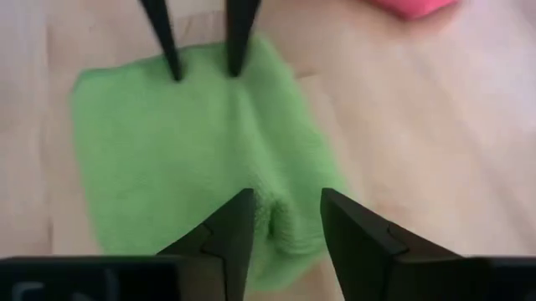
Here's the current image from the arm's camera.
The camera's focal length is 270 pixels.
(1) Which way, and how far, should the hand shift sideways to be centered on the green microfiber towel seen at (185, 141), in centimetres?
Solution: Something like 5.7 centimetres left.
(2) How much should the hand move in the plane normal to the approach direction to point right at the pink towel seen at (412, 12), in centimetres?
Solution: Move 10.7 centimetres right and 8.5 centimetres up.
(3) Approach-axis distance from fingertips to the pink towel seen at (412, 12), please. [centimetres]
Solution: 14.8 centimetres forward.
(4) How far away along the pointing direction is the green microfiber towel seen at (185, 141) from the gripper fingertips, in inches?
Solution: 2.0 inches in the pointing direction.
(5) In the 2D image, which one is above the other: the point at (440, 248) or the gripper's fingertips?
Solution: The gripper's fingertips appear above the point at (440, 248) in the 2D image.
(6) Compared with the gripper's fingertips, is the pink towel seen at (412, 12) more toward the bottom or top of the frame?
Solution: The pink towel seen at (412, 12) is closer to the top edge than the gripper's fingertips.
